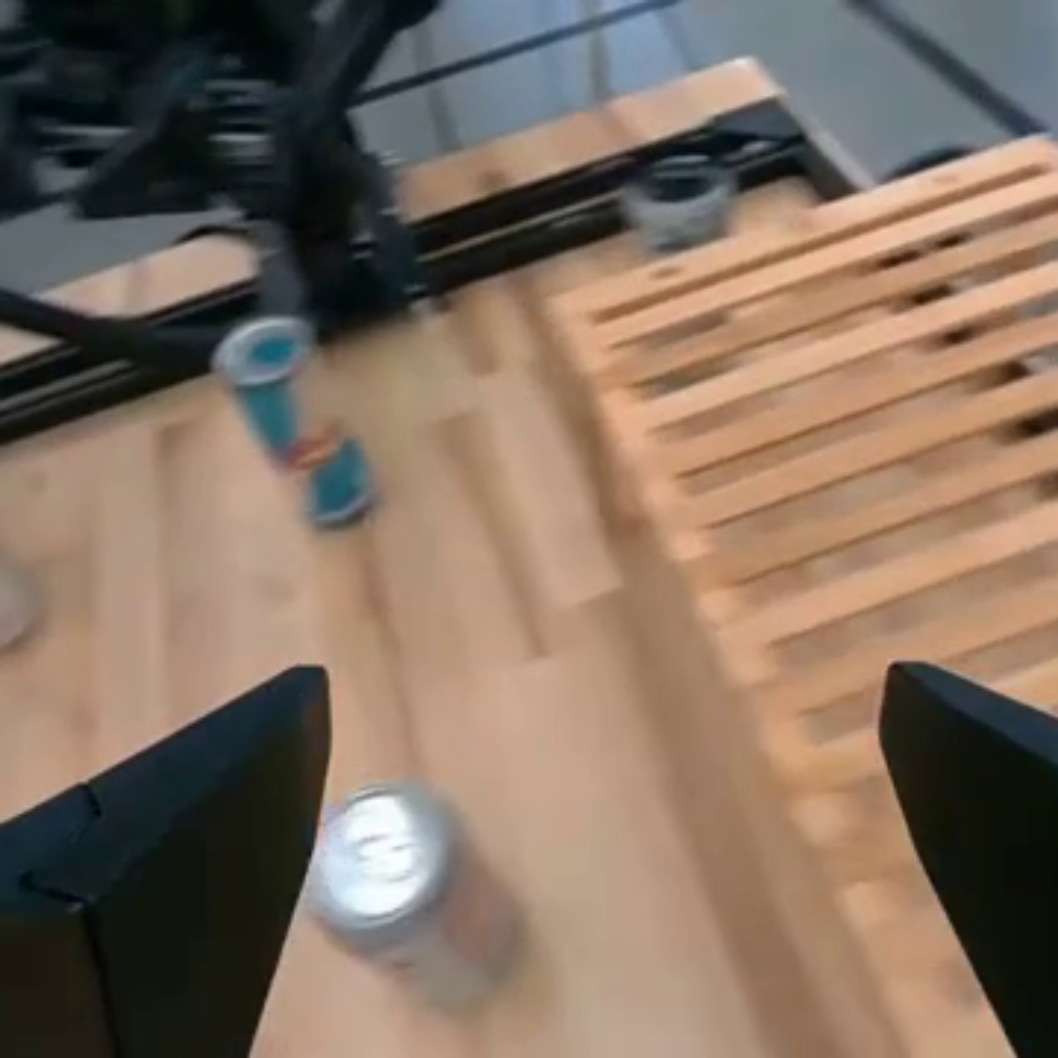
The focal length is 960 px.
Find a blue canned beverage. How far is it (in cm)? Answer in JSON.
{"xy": [271, 365], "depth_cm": 51.1}
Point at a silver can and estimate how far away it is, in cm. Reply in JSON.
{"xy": [407, 897], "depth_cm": 33.7}
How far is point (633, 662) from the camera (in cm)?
51.5
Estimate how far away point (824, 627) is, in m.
0.321
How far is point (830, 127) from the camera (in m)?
2.200
